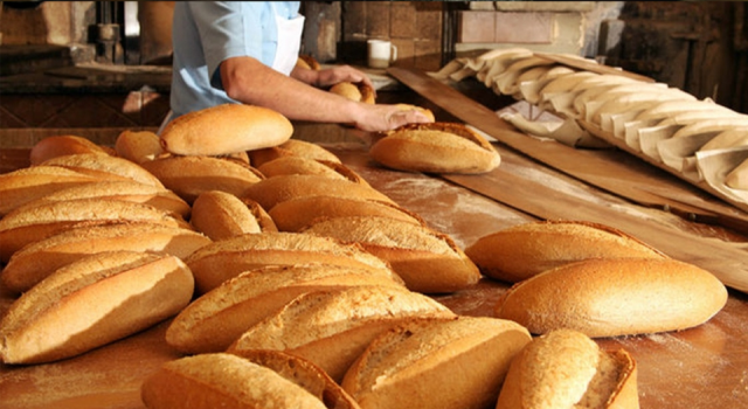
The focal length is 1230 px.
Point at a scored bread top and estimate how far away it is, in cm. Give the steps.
Position in the image: (334, 315)
Edges: (232, 345), (443, 306)
Apparent size = sqrt((443 - 232)^2 + (345 - 306)^2) = 215 px
True size: about 22.0 cm
Distance from the camera = focal length * true size / apparent size = 1230 * 22.0 / 215 = 125.9 cm
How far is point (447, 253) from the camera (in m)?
1.457
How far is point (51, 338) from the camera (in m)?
1.280
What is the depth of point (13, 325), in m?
1.288
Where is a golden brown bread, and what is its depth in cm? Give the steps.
Position in the image: (258, 302)
Edges: (166, 333), (384, 270)
Apparent size = sqrt((384 - 166)^2 + (333 - 270)^2) = 227 px
True size: about 24.0 cm
Distance from the camera = focal length * true size / apparent size = 1230 * 24.0 / 227 = 130.0 cm
